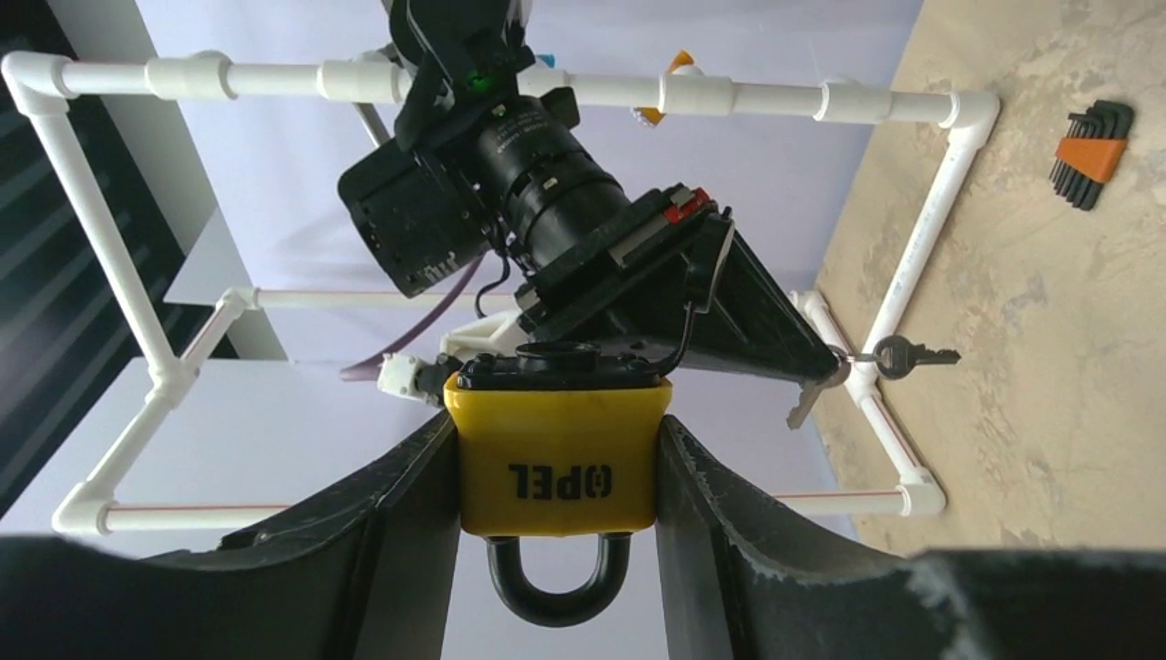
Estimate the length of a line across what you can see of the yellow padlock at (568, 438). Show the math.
Actual size ≈ 4.2 cm
Edge pixels: (457, 441), (657, 437)
Size in pixels = √((657 − 457)² + (441 − 437)²) = 200 px
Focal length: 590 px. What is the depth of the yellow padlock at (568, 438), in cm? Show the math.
Depth = focal length × actual size ÷ size in pixels = 590 × 4.2 ÷ 200 = 12.4 cm
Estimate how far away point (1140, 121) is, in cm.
42.3
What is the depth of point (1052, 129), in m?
0.496
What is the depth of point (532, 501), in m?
0.122
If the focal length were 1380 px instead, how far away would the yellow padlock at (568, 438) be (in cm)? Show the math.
Depth = focal length × actual size ÷ size in pixels = 1380 × 4.2 ÷ 200 = 29.0 cm
